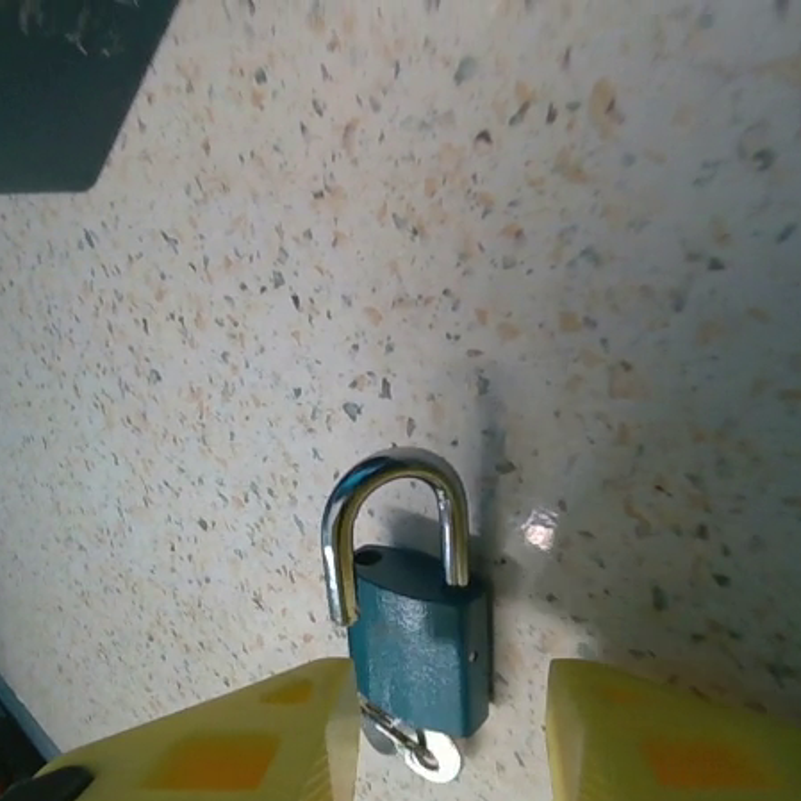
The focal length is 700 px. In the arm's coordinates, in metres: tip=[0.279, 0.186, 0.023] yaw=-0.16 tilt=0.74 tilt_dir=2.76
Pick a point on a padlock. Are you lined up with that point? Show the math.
Padlock: pixel (421, 643)
Going straight down, the gripper lands at: (508, 652)
Error right in the picture ≈ -0.011 m
Error up in the picture ≈ 0.000 m
Picture right, in the arm's axes = (cos(yaw), sin(yaw)) = (cos(-0.16), sin(-0.16)) = (0.987, -0.159)
Picture up, in the arm's axes = (-sin(yaw), cos(yaw)) = (0.159, 0.987)
Move = error right × picture right + error up × picture up = -0.011 × (0.987, -0.159) + 0.000 × (0.159, 0.987) = (-0.011, 0.002) m
New position = tip + move = (0.279, 0.186) + (-0.011, 0.002) = (0.268, 0.188) m
Length of the move = √((-0.011)² + 0.002²) = 0.011 m
Lined up (within 0.02 m)? 0.011 < 0.02, so yes
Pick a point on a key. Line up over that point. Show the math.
Key: pixel (425, 750)
Going straight down, the gripper lands at: (508, 652)
Error right in the picture ≈ -0.015 m
Error up in the picture ≈ -0.026 m
Picture right, in the arm's axes = (cos(yaw), sin(yaw)) = (cos(-0.16), sin(-0.16)) = (0.987, -0.159)
Picture up, in the arm's axes = (-sin(yaw), cos(yaw)) = (0.159, 0.987)
Move = error right × picture right + error up × picture up = -0.015 × (0.987, -0.159) + (-0.026) × (0.159, 0.987) = (-0.019, -0.023) m
New position = tip + move = (0.279, 0.186) + (-0.019, -0.023) = (0.260, 0.163) m
Length of the move = √((-0.019)² + (-0.023)²) = 0.030 m
Lined up already (within 0.02 m)? 0.030 ≥ 0.02, so no
